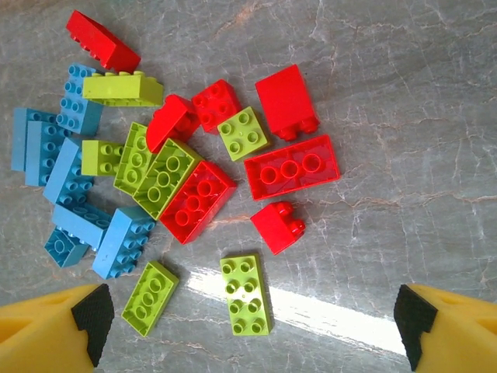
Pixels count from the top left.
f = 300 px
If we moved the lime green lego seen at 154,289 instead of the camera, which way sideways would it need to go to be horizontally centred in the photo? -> right
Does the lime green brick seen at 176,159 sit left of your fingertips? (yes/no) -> Yes
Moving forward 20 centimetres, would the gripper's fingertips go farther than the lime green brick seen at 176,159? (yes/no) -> Yes
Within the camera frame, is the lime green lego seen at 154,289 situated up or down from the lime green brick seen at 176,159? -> down
